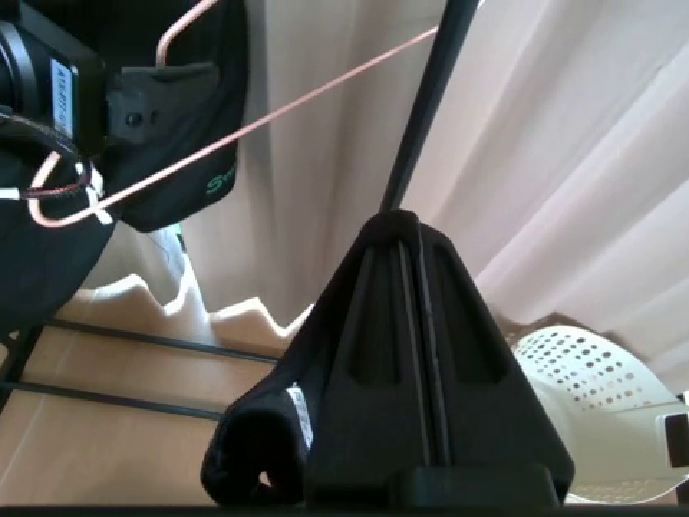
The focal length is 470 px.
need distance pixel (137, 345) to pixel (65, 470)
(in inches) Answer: 11.8 in.
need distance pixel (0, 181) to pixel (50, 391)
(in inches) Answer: 33.6 in.
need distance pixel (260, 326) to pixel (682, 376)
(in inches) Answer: 43.4 in.
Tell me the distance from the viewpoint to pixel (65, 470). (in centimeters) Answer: 102.5 cm.
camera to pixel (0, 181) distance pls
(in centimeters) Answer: 42.7 cm.
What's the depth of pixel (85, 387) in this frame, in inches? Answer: 43.7 in.
